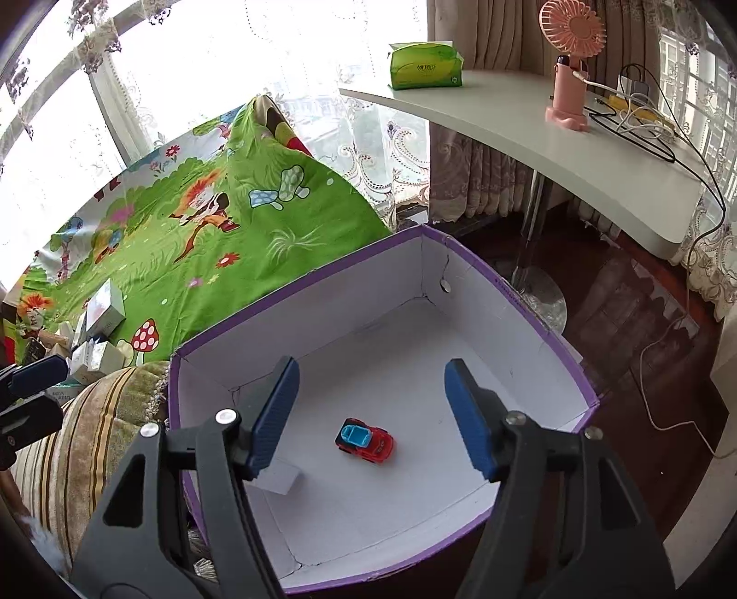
- camera-to-box near column 294, row 287 distance (cm): 26.5
- viewer distance to the green tissue pack near column 423, row 64 (cm): 37.9
- depth at the white table near column 552, row 151 (cm): 20.5
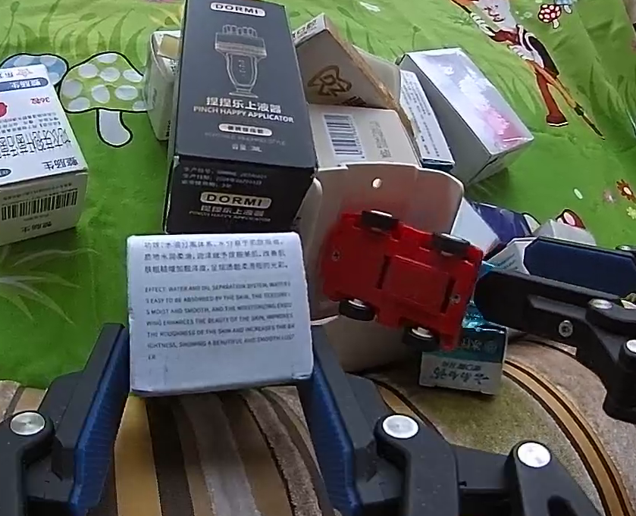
- camera-to-white box near column 217, row 310 distance (cm): 10.1
- viewer distance to pixel column 69, row 441 (cm): 7.1
- depth at pixel column 220, row 315 (cm): 10.1
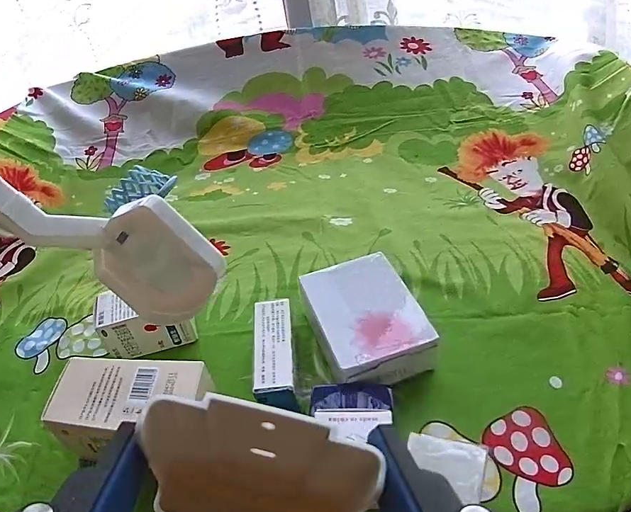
- camera-to-scalloped white plaque near column 263, row 476 distance (cm): 10.5
- viewer distance to the worktop near column 607, row 335 (cm): 28.0
- depth at pixel column 242, row 171 (cm): 51.7
